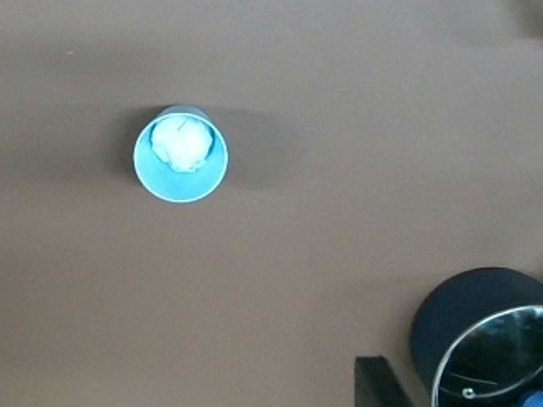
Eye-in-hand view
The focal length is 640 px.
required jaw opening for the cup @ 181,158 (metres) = 0.082
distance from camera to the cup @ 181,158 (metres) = 0.580
